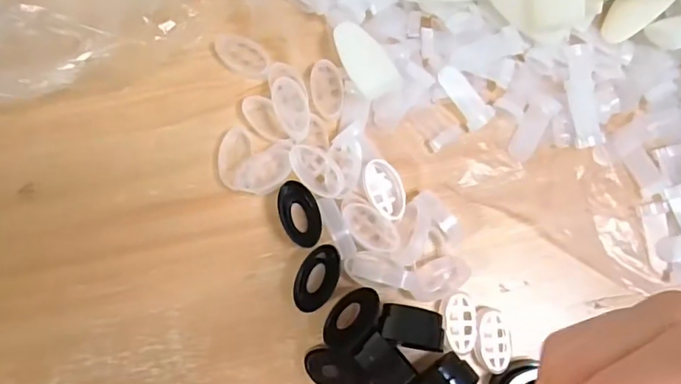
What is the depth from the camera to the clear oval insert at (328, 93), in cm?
28.8
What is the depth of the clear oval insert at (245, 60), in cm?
29.0
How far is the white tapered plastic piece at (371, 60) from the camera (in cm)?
28.5
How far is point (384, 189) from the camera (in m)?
0.276
